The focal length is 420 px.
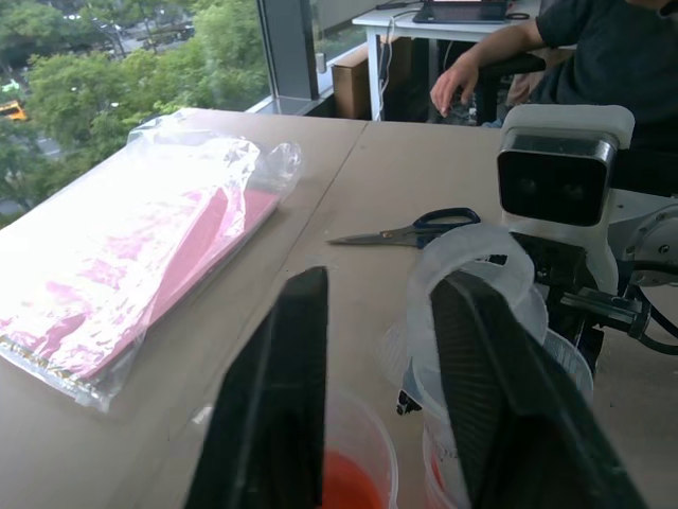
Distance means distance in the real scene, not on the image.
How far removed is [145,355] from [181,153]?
0.935 feet

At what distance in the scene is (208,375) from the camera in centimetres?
33.2

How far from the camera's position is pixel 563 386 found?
2.42 inches

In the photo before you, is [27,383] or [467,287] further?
[27,383]

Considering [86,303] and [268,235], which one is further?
[268,235]

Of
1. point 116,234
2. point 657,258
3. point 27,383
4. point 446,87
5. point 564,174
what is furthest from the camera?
point 446,87

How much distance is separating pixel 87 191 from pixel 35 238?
8.4cm

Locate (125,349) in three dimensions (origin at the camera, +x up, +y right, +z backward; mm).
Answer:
(-77, -174, -337)

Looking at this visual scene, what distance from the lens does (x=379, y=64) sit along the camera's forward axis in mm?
1120

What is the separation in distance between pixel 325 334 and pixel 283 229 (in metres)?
0.390

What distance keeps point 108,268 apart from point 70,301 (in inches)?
1.71

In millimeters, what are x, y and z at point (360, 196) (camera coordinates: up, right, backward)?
(66, 20, -496)

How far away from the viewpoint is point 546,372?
63mm

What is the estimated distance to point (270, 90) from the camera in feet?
3.784

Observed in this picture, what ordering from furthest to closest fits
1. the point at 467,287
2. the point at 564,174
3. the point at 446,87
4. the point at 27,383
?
the point at 446,87 > the point at 27,383 > the point at 564,174 > the point at 467,287

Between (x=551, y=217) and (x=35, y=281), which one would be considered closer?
(x=551, y=217)

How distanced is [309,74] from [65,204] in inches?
29.87

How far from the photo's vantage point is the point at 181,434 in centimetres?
29.7

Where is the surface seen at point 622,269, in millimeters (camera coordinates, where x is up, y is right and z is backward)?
(-9, 155, -237)

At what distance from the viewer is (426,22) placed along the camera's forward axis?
1063mm

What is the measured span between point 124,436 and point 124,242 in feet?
0.662

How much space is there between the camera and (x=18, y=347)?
1.115 ft

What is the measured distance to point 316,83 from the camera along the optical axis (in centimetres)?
111.1
